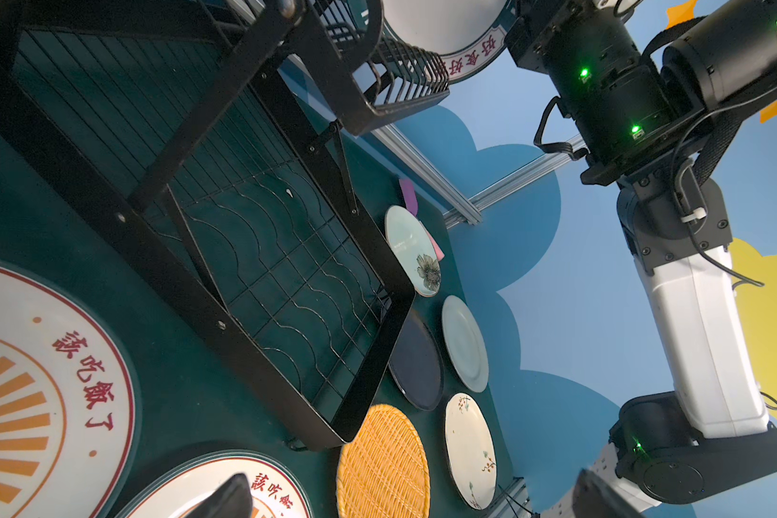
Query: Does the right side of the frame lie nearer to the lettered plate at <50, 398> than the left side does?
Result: no
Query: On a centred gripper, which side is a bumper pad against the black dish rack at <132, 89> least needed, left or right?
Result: right
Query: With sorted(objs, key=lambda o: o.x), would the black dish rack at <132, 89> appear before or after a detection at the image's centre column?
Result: before
